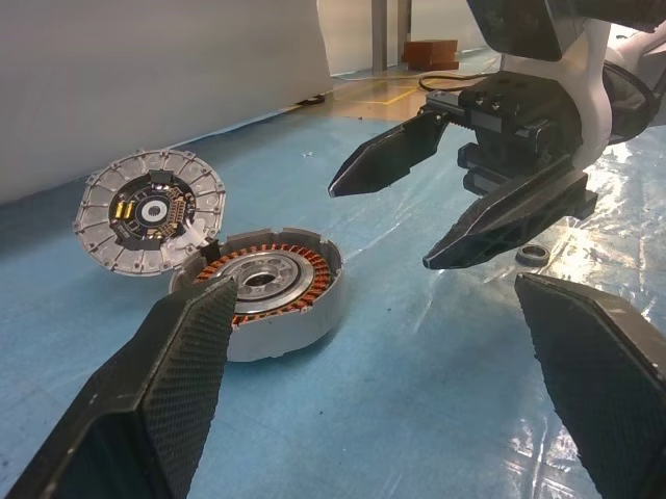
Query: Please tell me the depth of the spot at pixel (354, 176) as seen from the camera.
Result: 20.4 cm
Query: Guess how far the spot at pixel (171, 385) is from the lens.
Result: 6.8 cm
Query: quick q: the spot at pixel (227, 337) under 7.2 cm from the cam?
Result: no
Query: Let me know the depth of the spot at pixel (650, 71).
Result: 19.8 cm
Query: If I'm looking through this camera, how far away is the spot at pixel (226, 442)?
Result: 16.9 cm
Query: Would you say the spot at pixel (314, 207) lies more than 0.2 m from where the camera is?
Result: yes
